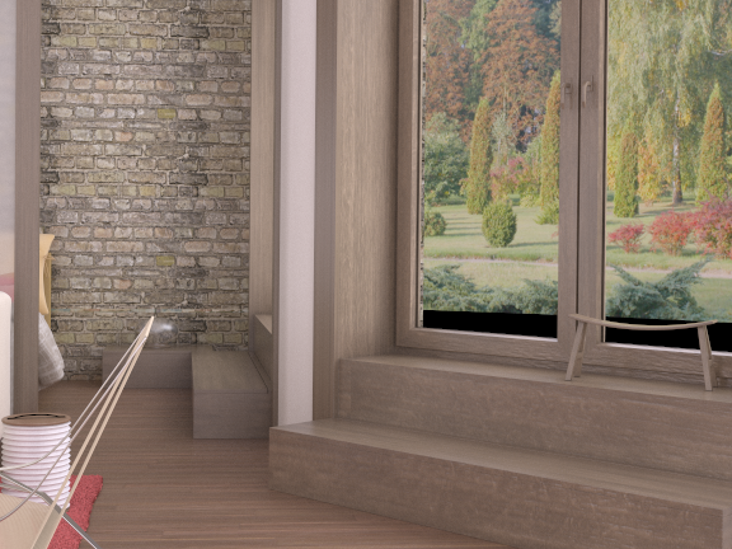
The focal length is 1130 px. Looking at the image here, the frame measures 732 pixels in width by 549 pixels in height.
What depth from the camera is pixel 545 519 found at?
359cm

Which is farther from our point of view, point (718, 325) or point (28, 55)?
point (28, 55)

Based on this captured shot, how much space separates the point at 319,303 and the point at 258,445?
958 mm

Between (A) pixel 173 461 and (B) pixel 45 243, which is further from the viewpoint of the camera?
(B) pixel 45 243

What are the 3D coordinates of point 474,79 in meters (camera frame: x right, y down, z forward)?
(0.44, -0.80, 4.66)

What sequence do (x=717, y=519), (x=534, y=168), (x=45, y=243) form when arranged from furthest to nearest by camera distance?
1. (x=45, y=243)
2. (x=534, y=168)
3. (x=717, y=519)

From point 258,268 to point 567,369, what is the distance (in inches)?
137

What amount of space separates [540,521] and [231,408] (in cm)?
221

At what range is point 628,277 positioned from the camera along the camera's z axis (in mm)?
4240

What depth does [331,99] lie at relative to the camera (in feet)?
15.2

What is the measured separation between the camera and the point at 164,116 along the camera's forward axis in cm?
755

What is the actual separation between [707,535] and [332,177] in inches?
82.8

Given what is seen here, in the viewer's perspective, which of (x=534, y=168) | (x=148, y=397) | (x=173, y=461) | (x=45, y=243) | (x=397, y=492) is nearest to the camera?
(x=397, y=492)

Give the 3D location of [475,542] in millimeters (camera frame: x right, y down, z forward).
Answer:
(354, 867, 3716)

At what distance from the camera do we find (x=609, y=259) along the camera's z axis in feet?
14.1

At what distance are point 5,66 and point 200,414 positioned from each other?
6.18 ft

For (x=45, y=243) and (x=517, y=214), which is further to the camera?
(x=45, y=243)

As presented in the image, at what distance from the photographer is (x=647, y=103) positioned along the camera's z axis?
13.7ft

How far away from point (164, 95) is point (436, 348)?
11.7ft

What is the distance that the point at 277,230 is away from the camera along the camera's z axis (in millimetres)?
5342

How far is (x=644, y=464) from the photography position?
381 cm

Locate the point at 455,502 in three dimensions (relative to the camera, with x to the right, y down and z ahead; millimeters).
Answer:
(296, 761, 3814)

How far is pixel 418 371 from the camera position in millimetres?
4413
